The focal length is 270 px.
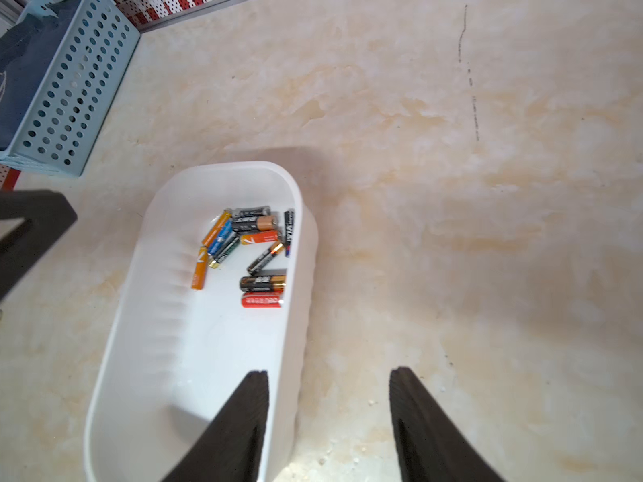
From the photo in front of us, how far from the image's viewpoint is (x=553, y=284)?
7.31 inches

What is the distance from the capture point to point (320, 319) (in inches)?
9.42

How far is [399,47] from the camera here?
11.16 inches

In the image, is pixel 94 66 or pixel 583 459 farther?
pixel 94 66

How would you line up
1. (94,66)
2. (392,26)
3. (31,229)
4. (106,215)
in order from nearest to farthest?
(31,229) < (392,26) < (106,215) < (94,66)

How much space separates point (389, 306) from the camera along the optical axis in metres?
0.221

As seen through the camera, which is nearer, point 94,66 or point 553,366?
point 553,366

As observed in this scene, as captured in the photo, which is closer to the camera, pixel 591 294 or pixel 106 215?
pixel 591 294

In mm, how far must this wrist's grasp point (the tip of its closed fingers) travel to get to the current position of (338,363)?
137

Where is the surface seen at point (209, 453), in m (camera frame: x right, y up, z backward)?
(-0.026, -0.046, -0.064)

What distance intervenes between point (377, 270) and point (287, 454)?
0.152 m

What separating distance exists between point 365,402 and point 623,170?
0.244 meters

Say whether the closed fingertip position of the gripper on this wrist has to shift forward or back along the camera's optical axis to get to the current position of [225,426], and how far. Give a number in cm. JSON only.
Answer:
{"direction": "back", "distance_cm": 2.4}

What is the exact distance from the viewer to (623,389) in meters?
0.161

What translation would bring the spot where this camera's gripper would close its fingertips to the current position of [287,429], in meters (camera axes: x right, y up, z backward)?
(-0.027, -0.081, -0.106)

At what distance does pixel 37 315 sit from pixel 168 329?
282mm

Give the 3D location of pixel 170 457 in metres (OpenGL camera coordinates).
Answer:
(-0.129, -0.173, -0.234)

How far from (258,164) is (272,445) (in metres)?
0.191

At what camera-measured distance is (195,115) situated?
379 mm

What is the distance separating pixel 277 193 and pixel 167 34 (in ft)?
1.326

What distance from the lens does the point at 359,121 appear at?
27.8cm

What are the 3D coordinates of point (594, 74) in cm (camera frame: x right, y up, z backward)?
(21.7, 12.4, -20.9)

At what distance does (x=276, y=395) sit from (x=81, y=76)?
53.2 cm

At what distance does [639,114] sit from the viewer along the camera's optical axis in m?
0.191

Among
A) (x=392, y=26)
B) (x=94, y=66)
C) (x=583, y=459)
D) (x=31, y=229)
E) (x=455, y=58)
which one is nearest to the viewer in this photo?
(x=31, y=229)

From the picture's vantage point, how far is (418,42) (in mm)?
276

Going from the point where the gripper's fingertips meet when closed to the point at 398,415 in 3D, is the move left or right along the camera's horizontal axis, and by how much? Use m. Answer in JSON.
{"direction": "right", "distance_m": 0.024}
